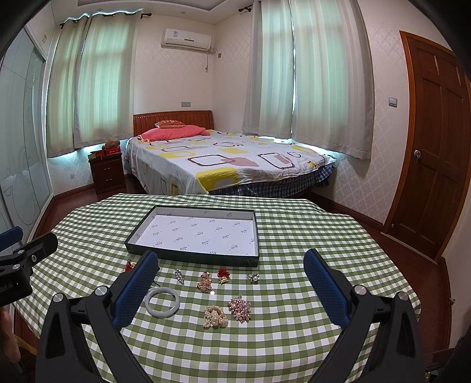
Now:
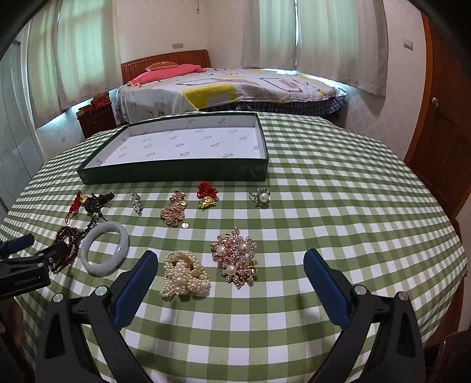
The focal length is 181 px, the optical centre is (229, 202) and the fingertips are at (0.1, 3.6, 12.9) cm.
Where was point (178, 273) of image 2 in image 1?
[213, 316]
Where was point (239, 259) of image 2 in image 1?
[242, 310]
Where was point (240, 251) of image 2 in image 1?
[243, 306]
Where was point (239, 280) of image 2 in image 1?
[242, 319]
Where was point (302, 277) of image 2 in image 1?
[273, 318]
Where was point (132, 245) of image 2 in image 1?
[181, 302]
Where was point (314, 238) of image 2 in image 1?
[281, 300]
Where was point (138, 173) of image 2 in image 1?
[175, 256]
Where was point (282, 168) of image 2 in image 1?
[268, 257]
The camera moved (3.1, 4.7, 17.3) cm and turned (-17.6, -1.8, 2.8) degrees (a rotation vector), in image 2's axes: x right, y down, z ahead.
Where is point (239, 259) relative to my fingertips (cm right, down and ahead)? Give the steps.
In image 1: (242, 310)
Lens distortion: too large to triangulate
Depth ~ 14.5 cm
Right of the camera ~ 0.9 cm
Down from the camera ~ 4.7 cm
Offset = (right, down, depth) - fingertips = (0.9, 4.7, 14.5) - (0.1, 3.6, 12.9) = (0.8, 1.1, 1.6) cm
Between the fingers? maybe
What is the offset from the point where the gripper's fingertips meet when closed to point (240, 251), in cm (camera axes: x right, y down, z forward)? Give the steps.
In image 1: (243, 306)
Lens distortion: too large to triangulate
Depth ~ 14.7 cm
Right of the camera ~ 1.0 cm
Down from the camera ~ 4.1 cm
Offset = (right, down, depth) - fingertips = (1.0, 4.1, 14.7) - (0.1, 3.6, 12.9) = (0.9, 0.5, 1.8) cm
Between the fingers? no
